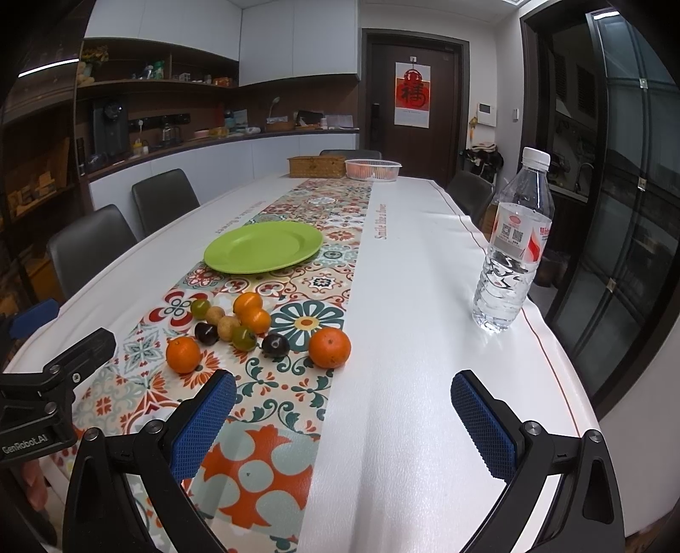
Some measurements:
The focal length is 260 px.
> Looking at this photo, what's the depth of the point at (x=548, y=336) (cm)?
27.7 cm
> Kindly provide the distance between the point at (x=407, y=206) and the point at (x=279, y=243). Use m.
0.427 m
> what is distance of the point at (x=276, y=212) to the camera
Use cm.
67.1 cm
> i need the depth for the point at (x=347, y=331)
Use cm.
29.5 cm
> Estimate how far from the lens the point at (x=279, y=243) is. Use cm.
48.0 cm
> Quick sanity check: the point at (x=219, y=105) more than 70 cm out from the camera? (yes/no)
yes
